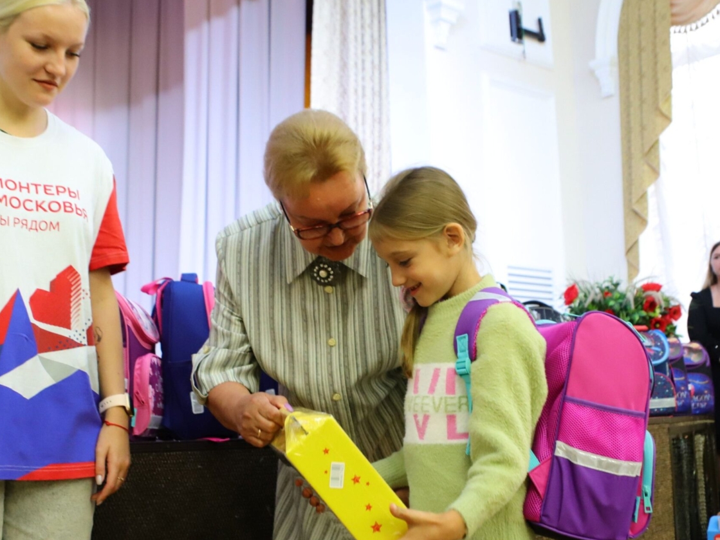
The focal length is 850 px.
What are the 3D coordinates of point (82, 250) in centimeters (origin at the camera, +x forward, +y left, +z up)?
(132, 43, 3)

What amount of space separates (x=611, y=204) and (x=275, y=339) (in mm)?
5209

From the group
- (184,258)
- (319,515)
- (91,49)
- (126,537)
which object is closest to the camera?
(319,515)

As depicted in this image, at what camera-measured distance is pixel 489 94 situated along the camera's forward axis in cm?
561

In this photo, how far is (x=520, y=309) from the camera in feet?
4.20

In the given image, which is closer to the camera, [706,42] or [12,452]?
[12,452]

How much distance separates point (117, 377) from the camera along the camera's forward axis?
4.55 ft

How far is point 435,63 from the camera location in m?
5.15

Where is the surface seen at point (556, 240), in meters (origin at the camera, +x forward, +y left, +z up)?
(5.99, -1.37, 0.21)

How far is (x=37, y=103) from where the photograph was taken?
4.17ft

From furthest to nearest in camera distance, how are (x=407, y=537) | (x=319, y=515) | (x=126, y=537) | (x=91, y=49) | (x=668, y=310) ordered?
(x=91, y=49) → (x=668, y=310) → (x=126, y=537) → (x=319, y=515) → (x=407, y=537)

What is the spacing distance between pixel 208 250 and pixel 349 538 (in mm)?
3779

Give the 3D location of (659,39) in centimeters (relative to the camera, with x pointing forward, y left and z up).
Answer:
(598, -208, 160)

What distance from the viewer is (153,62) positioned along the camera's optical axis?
224 inches

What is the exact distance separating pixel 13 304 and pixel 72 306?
0.10 metres

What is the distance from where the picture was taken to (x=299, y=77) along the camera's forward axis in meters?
5.22

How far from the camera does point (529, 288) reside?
5691mm

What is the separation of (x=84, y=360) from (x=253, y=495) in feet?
2.29

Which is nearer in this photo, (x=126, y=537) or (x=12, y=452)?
(x=12, y=452)

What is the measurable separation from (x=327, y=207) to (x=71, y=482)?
560 millimetres

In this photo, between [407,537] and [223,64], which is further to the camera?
[223,64]

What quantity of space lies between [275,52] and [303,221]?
4.08 meters

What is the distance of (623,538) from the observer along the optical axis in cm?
134
